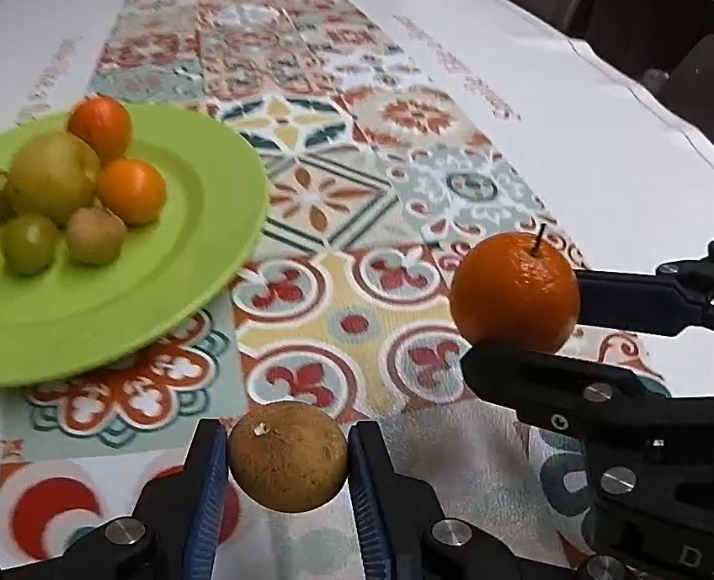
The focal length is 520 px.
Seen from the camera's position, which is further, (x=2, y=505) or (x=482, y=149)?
(x=482, y=149)

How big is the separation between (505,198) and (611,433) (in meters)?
0.220

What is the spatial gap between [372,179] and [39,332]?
0.648 ft

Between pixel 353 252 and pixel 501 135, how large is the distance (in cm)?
18.4

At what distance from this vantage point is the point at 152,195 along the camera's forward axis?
0.229 meters

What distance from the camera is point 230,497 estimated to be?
0.160m

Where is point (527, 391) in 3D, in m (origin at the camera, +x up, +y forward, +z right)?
(-0.026, 0.131, 0.046)

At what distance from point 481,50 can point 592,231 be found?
305mm

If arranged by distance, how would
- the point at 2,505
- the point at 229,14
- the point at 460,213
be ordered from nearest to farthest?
the point at 2,505 → the point at 460,213 → the point at 229,14

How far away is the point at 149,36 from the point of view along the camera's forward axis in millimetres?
462

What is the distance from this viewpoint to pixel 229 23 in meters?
0.492

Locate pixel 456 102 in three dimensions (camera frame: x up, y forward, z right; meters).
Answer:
(0.150, 0.393, 0.083)

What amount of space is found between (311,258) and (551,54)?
0.476m

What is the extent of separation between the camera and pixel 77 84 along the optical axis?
0.372 m

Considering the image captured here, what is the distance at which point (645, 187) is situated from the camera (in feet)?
1.134

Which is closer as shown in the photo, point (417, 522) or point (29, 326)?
point (417, 522)

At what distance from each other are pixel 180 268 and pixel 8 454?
0.347ft

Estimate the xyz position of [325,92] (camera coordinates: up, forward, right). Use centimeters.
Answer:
(15.2, 37.8, -2.1)

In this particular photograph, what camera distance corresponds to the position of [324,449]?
109 millimetres

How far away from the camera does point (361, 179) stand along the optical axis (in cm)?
29.7

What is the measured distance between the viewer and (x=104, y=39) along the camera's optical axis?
18.00 inches

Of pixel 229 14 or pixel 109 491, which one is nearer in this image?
pixel 109 491

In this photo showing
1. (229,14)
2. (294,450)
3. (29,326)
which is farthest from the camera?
(229,14)
